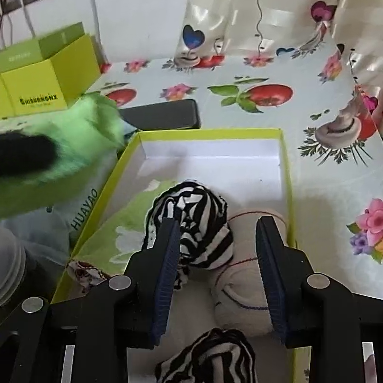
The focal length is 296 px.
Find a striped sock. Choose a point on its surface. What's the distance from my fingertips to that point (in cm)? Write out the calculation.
Where the fingertips would meet: at (217, 230), depth: about 12.9 cm
Striped sock: at (192, 221), depth: about 16.8 cm
Forward = object depth - fingertip depth = 16.8 - 12.9 = 3.9 cm
Right of the fingertips: about -1.4 cm
Down from the fingertips: about 0.5 cm
Straight-line distance = sqrt(forward^2 + right^2 + down^2) = sqrt(3.9^2 + (-1.4)^2 + 0.5^2) = 4.2 cm
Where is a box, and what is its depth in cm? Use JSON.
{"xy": [283, 169], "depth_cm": 25.5}
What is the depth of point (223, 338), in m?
0.124
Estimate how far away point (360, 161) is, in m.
0.254
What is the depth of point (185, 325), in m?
0.141
